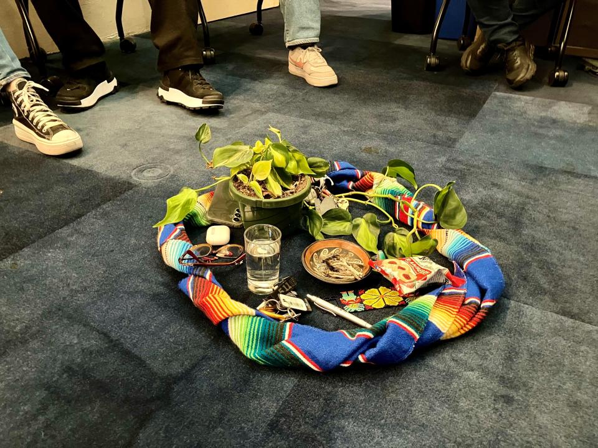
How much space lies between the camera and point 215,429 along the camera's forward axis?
0.63 m

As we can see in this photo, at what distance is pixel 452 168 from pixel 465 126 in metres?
0.35

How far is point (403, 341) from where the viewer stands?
2.35 feet

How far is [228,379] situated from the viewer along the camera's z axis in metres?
0.70

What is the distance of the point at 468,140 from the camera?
4.91ft

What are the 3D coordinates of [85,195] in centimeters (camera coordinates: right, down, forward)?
(-53, -7, 118)

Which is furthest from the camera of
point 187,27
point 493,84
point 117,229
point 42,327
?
point 493,84

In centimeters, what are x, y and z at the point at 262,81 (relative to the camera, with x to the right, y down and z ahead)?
(-16, -61, 202)

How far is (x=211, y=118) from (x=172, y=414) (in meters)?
1.19

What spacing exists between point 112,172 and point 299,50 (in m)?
1.08

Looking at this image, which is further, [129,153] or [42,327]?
[129,153]

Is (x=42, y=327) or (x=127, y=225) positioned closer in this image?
(x=42, y=327)

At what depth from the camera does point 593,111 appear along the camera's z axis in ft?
5.57

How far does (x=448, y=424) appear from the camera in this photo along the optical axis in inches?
25.2

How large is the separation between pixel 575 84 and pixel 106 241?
1922mm

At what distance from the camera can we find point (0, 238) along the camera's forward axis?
1.02 metres

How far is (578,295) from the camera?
0.87 m

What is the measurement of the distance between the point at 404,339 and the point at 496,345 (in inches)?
6.5

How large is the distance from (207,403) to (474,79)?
1837 millimetres

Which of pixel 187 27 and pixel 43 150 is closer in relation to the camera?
pixel 43 150

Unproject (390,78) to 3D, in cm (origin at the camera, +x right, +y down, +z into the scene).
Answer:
(40, -64, 206)

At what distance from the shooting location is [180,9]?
5.43 ft

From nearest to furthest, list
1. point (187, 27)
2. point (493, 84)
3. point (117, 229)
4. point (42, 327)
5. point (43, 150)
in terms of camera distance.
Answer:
point (42, 327)
point (117, 229)
point (43, 150)
point (187, 27)
point (493, 84)
